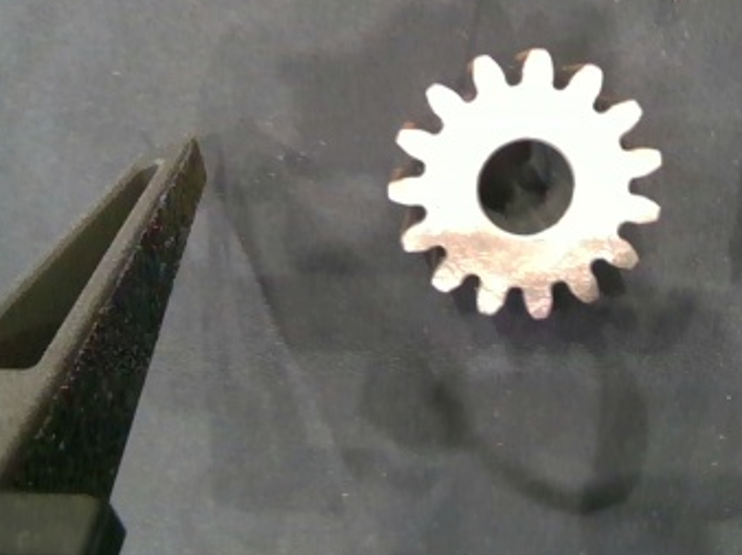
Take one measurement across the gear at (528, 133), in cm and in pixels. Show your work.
Real span ≈ 3.8 cm
Edges: (515, 288), (536, 48)
Span in pixels = √((536 - 515)² + (288 - 48)²) = 241 px
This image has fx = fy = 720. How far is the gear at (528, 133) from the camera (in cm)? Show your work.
Depth = focal length · real span / span in pixels = 720 · 3.8 / 241 = 11.4 cm
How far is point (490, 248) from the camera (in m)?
0.114
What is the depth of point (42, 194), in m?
0.139
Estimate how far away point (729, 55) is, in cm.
13.3
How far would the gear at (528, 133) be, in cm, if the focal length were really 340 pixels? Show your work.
Depth = focal length · real span / span in pixels = 340 · 3.8 / 241 = 5.4 cm
